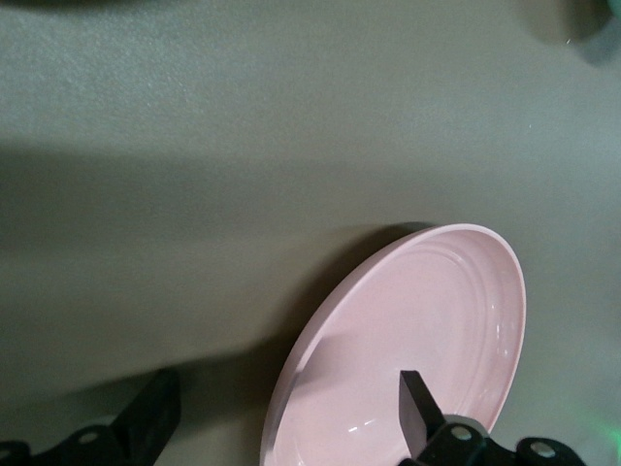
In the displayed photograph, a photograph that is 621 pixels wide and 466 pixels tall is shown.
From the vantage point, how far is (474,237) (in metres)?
0.20

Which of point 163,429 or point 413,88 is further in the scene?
point 413,88

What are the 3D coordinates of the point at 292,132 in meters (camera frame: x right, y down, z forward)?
(-0.008, -0.041, 0.148)

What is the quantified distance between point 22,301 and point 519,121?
10.56 inches

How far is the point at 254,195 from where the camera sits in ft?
0.48

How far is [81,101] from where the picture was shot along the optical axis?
0.351ft

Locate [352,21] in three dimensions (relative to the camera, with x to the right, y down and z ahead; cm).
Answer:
(1.6, -8.7, 15.1)

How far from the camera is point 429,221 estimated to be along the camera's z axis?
8.30 inches

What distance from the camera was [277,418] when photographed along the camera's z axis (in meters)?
0.14

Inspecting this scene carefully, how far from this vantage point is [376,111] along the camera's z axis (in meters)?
0.17

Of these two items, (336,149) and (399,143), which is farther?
(399,143)

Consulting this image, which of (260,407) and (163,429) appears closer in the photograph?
(163,429)

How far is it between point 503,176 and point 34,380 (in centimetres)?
25.9

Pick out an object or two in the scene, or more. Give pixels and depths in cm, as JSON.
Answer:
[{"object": "pink plate", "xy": [408, 349], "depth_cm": 22.3}]

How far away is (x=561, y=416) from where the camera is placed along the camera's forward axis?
17.02 inches

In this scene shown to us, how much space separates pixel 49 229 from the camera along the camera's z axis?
0.11 meters

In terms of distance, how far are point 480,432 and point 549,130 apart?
23.5cm

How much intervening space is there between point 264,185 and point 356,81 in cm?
6.1
